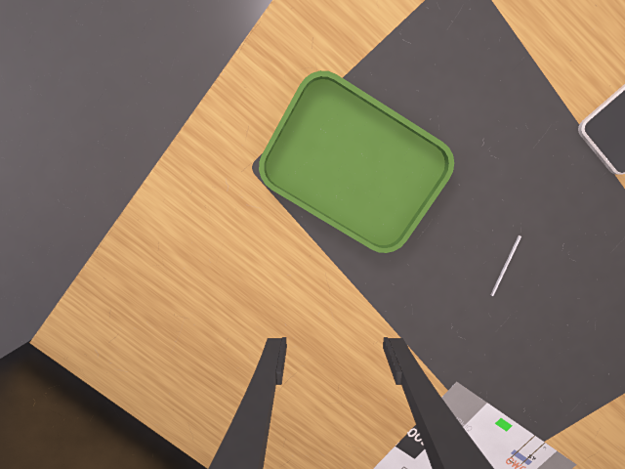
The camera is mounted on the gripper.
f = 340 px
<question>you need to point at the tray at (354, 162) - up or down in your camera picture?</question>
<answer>up</answer>
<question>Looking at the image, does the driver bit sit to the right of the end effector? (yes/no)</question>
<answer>yes</answer>
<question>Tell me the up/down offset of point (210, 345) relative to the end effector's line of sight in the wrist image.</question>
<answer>down by 15.8 centimeters</answer>
